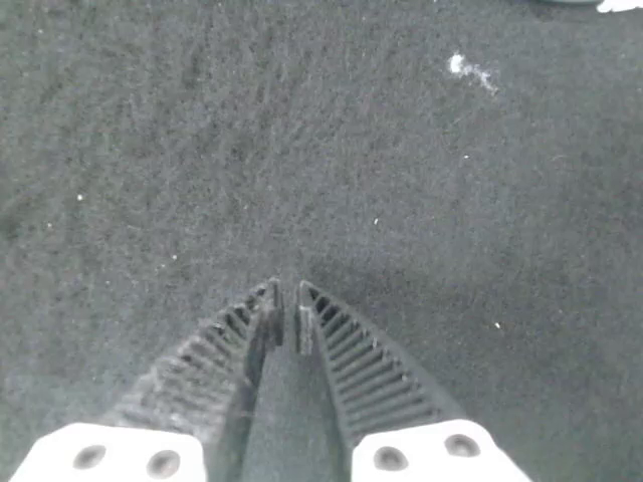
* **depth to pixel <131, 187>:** 0.14 m.
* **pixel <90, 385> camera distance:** 0.13 m.
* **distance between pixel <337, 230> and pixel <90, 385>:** 0.08 m.
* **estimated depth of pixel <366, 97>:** 0.14 m.
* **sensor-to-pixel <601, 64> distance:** 0.14 m.
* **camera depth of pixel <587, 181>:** 0.14 m.
